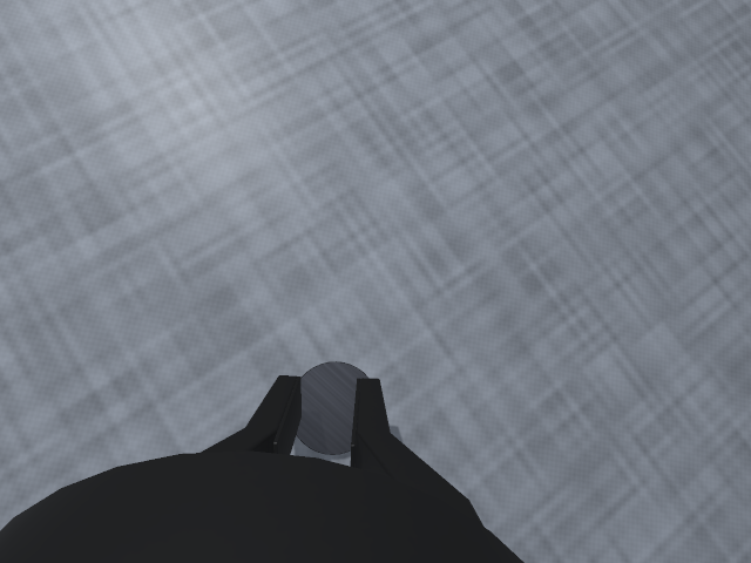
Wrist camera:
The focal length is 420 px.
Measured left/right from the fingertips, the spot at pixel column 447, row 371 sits 33 mm to the right.
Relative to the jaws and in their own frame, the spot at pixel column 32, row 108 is 88 mm to the left, 72 mm up and 38 mm forward.
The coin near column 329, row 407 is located 10 mm from the end effector's fingertips.
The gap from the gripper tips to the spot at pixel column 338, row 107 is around 90 mm.
